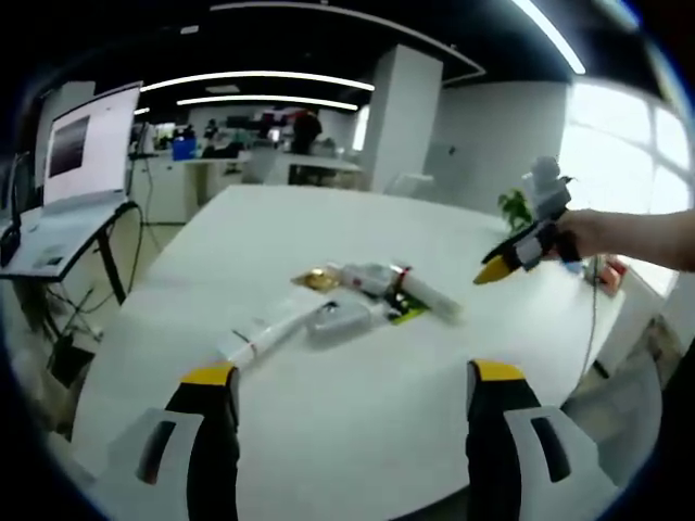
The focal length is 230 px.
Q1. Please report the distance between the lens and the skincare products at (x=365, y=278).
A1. Roughly 38.9 cm from the viewpoint.

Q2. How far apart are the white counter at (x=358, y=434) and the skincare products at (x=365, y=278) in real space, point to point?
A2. That's roughly 25.2 cm.

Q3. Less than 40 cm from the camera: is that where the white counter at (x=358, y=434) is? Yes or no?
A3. yes

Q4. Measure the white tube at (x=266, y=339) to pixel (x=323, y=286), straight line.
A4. I get 16.2 cm.

